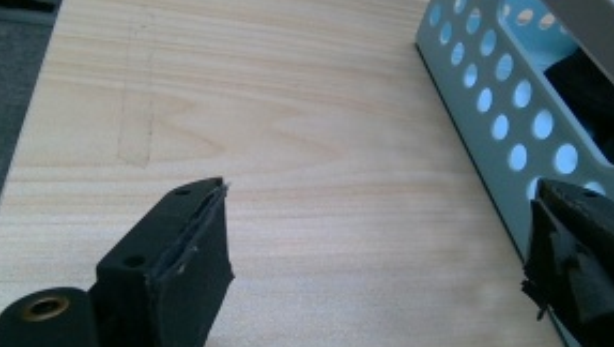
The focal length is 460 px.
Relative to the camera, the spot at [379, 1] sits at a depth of 26.5 cm.
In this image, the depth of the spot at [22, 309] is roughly 6.5 cm.
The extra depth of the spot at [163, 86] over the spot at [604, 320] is 10.4 cm.
